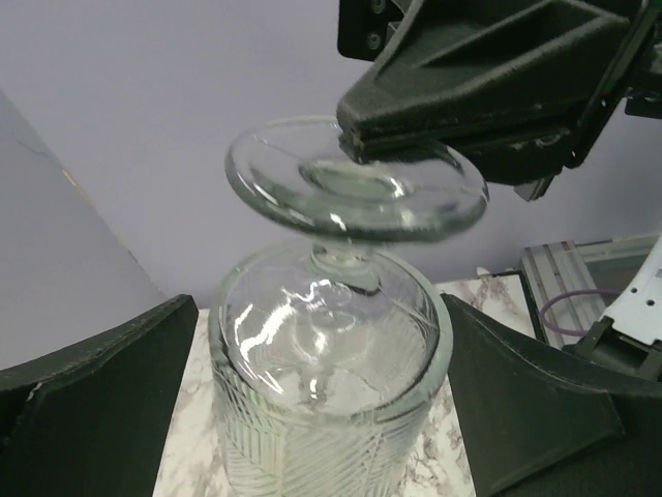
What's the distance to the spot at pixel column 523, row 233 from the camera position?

695 millimeters

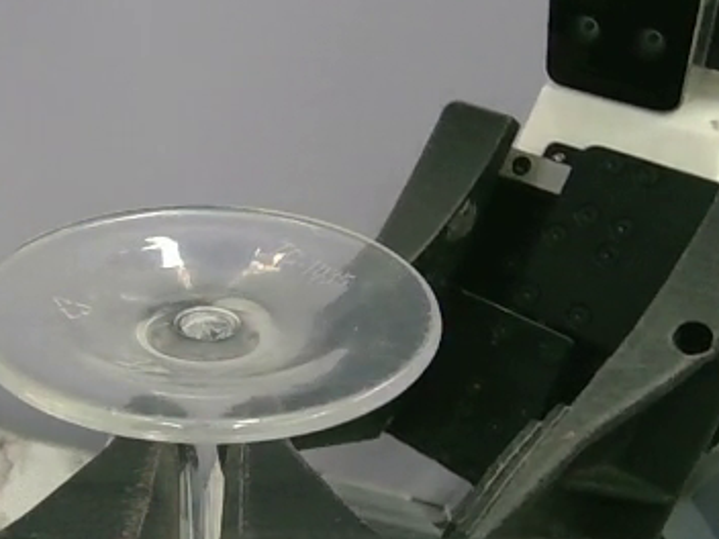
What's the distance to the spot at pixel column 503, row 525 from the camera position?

160 millimeters

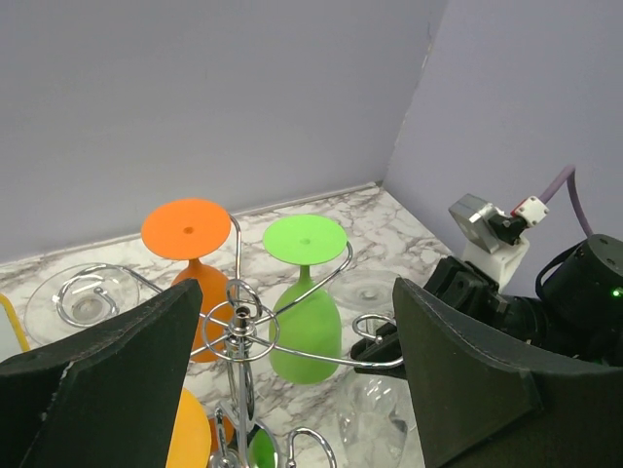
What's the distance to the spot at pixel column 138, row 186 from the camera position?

713 millimeters

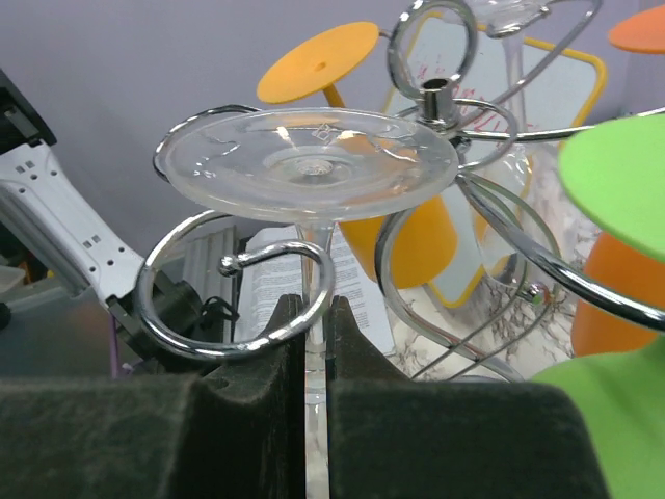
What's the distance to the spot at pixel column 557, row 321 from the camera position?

442 millimeters

